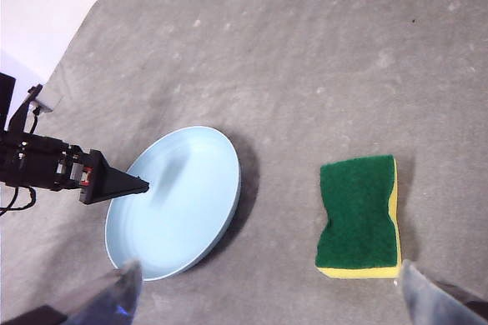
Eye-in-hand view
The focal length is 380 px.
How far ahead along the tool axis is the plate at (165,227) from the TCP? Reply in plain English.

30.2 centimeters forward.

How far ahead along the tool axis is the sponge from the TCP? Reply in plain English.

15.3 centimeters forward.

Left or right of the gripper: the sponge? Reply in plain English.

right

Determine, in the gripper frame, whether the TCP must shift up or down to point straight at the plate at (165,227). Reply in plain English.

It's down in the gripper's frame.

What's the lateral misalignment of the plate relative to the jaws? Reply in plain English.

Looks like 13.1 centimeters left.

